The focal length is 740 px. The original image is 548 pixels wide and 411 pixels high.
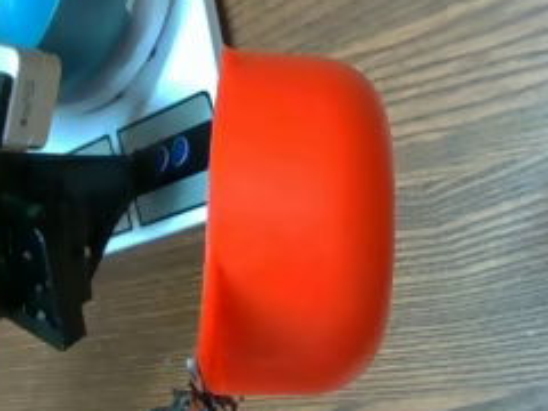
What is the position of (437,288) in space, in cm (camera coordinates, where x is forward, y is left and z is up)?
(32.5, -6.9, -3.5)

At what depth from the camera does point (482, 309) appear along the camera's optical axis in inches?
12.37

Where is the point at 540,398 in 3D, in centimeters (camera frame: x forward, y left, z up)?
(30.1, -10.4, -7.5)

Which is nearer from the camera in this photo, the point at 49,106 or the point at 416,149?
the point at 49,106

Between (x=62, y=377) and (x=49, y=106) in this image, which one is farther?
(x=62, y=377)

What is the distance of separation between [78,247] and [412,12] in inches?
7.13

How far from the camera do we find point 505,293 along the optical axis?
12.17 inches

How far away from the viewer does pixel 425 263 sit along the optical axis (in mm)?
329

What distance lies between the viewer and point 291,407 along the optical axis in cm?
36.4

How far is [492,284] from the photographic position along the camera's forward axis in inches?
12.32

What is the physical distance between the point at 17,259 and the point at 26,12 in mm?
186

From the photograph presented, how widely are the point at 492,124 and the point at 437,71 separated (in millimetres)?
34

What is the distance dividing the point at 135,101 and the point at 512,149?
0.20 metres

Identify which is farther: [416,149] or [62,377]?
[62,377]

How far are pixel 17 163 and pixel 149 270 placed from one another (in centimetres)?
11.6

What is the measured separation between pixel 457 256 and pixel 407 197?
34 millimetres

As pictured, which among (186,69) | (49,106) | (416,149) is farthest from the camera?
(186,69)

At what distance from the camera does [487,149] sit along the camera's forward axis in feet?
1.03

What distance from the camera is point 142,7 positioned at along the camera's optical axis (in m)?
0.37

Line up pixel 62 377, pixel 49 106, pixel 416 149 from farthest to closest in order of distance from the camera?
pixel 62 377 → pixel 416 149 → pixel 49 106

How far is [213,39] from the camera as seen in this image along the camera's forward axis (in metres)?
0.38

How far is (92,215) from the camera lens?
1.203 feet

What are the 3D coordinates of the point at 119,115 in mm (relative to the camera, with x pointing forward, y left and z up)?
(406, 86, 50)
